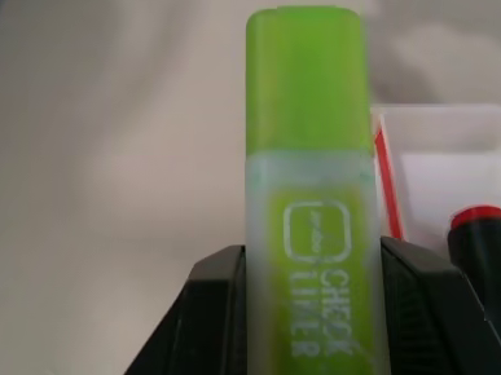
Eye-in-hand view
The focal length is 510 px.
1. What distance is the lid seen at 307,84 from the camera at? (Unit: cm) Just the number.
9.6
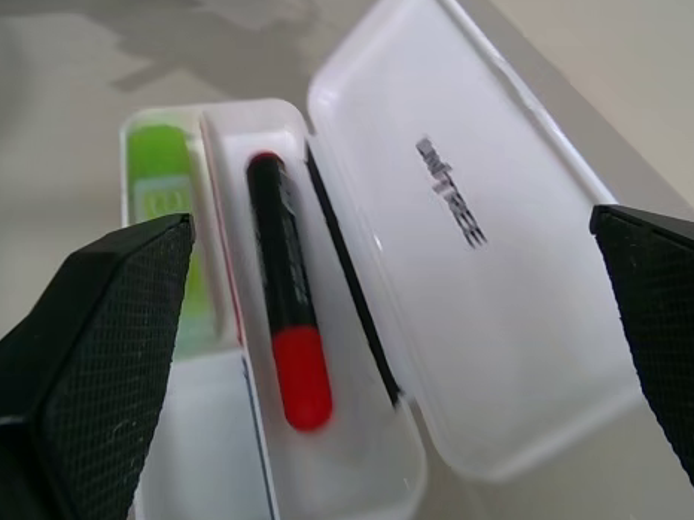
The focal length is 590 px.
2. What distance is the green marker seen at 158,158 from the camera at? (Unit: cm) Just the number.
26.0
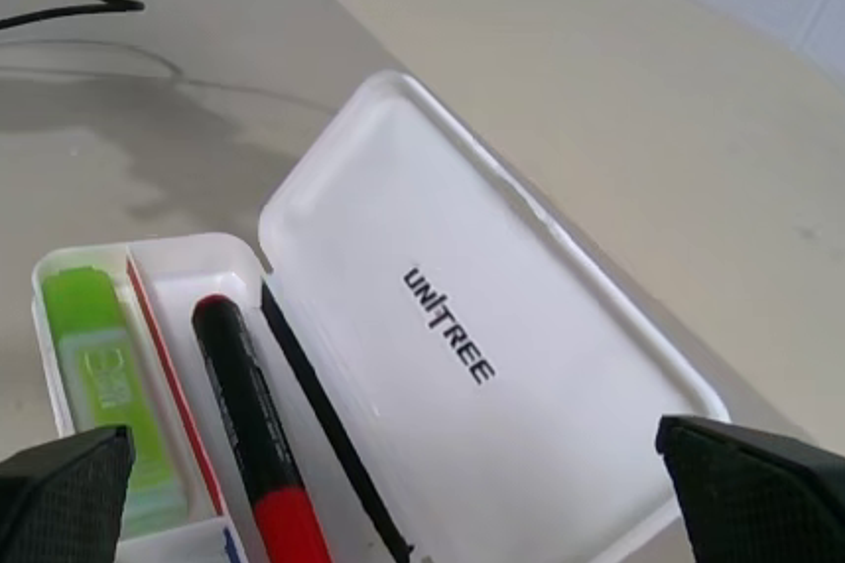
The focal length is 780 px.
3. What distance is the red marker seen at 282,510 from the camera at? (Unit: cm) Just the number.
23.4
